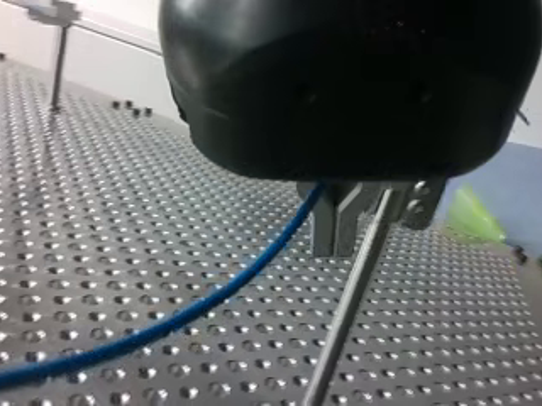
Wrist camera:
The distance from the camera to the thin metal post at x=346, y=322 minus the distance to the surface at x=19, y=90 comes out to -413 mm.
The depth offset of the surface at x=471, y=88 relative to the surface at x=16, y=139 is -371 mm.
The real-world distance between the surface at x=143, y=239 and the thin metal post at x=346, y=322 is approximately 189 mm.
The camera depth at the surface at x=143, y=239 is 345 mm.
